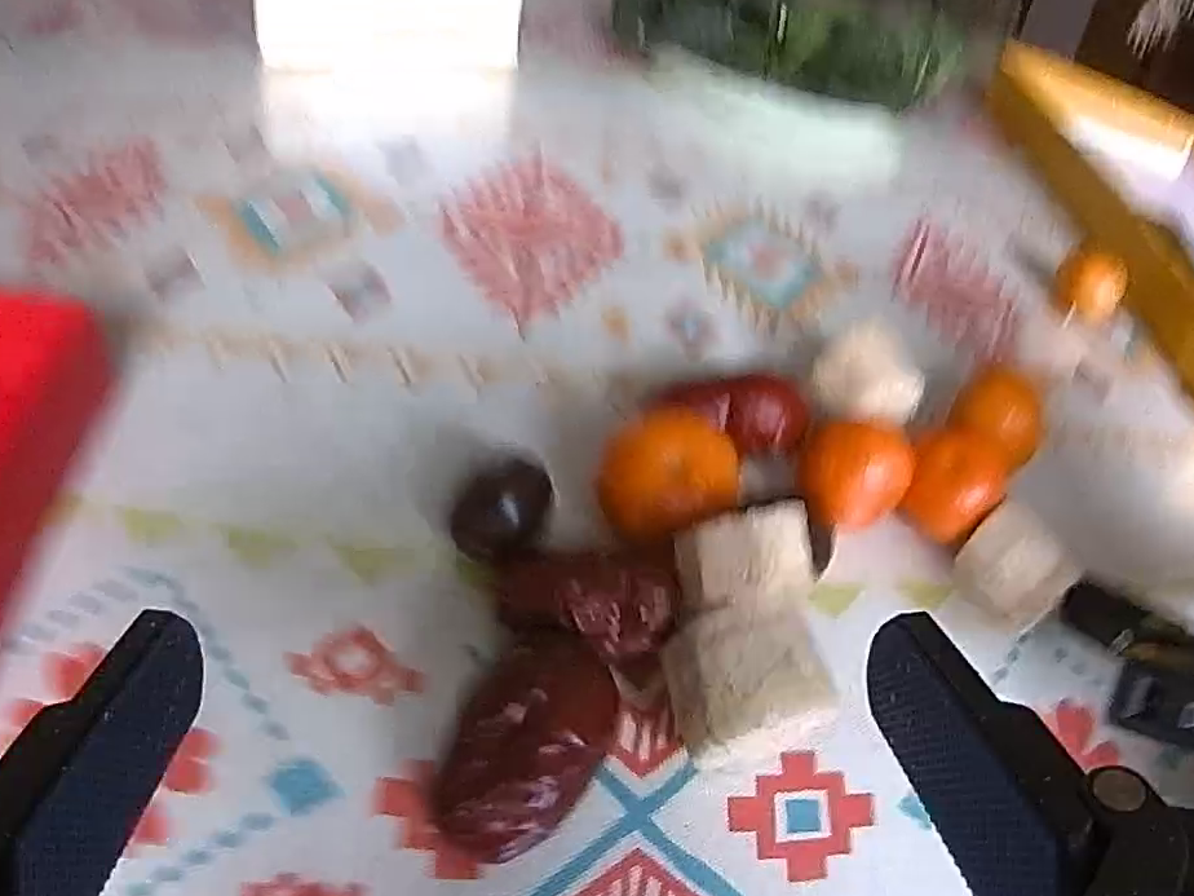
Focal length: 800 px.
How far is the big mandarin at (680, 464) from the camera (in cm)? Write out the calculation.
Physical span ≈ 3.6 cm
Opposite edges: (598, 499), (733, 442)
Span in pixels = √((733 − 598)² + (499 − 442)²) = 147 px
Depth = focal length × physical span / span in pixels = 800 × 3.6 / 147 = 19.6 cm
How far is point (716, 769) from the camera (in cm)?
16.5
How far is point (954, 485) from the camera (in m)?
0.199
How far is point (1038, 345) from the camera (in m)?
0.288
